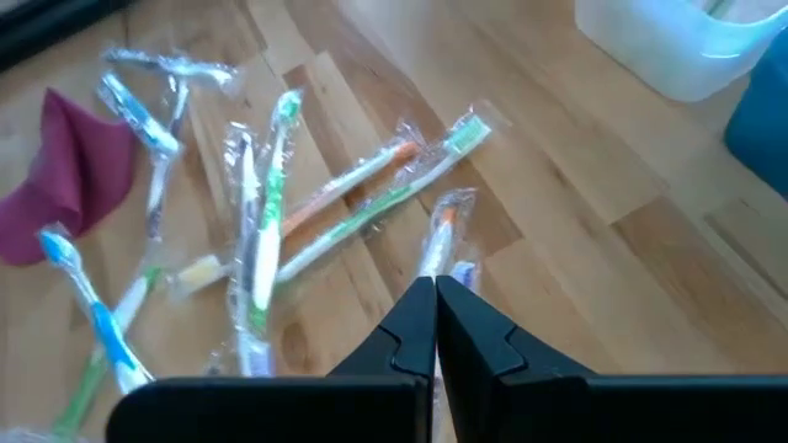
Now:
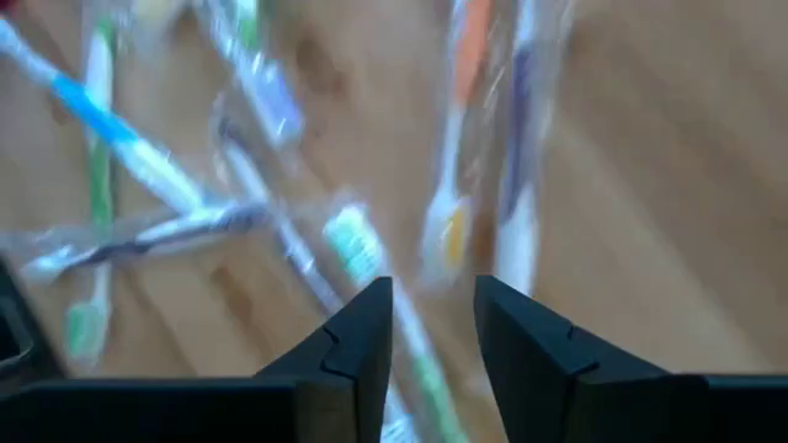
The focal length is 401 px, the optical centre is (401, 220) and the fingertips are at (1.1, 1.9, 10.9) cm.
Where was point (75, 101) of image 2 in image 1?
[100, 321]
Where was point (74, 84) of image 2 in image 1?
[106, 310]
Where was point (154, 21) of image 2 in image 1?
[191, 286]
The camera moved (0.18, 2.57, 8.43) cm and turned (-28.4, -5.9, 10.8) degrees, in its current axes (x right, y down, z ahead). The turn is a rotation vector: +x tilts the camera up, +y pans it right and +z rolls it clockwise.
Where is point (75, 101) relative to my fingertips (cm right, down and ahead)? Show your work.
Same point in image 1: (100, 321)
Lens distortion: small
Without the rotation = (100, 321) rotated by (28.4, 5.9, -10.8) degrees = (171, 166)
Shift in x = 171 - 75 = 96 px
Pixels from centre = 171 - 401 = -230 px
Depth = (focal length · move right - pixels from centre · move ahead) / shift = (401 · 0.18 - (-230) · 8.43) / 96 = (72.18 - (-1938.9)) / 96 = 2011.08 / 96 = 20.9 cm
Right of the camera ≈ -17.3 cm
Down from the camera ≈ -6.3 cm
Offset = (right, down, depth) - fingertips = (-17.3, -6.3, 20.9) - (1.1, 1.9, 10.9) = (-18.4, -8.2, 10.0) cm
Is that point where the fingertips would close? no
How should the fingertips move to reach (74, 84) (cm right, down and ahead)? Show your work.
Same point in image 1: (106, 310)
Lens distortion: small
Without the rotation = (106, 310) rotated by (28.4, 5.9, -10.8) degrees = (171, 156)
Shift in x = 171 - 74 = 97 px
Pixels from centre = 171 - 401 = -230 px
Depth = (focal length · move right - pixels from centre · move ahead) / shift = (401 · 0.18 - (-230) · 8.43) / 97 = (72.18 - (-1938.9)) / 97 = 2011.08 / 97 = 20.7 cm
Right of the camera ≈ -17.2 cm
Down from the camera ≈ -7.2 cm
Offset = (right, down, depth) - fingertips = (-17.2, -7.2, 20.7) - (1.1, 1.9, 10.9) = (-18.3, -9.1, 9.8) cm
Is that point where the fingertips would close? no
